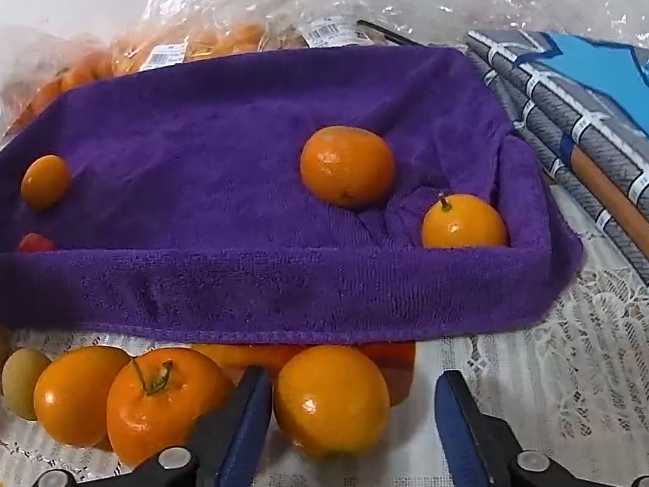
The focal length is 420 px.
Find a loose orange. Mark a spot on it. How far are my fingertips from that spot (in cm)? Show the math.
Where the fingertips would meet: at (354, 387), depth ~ 12.9 cm
Loose orange: at (332, 399), depth ~ 10.8 cm
Ahead = object depth - fingertip depth = 10.8 - 12.9 = -2.1 cm
Right of the fingertips ~ -0.6 cm
Down from the fingertips ~ -0.3 cm
Total distance = sqrt(ahead**2 + right**2 + down**2) = sqrt((-2.1)**2 + (-0.6)**2 + (-0.3)**2) = 2.2 cm
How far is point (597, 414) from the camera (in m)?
0.121
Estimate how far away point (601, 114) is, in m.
0.170
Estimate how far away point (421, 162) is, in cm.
20.5
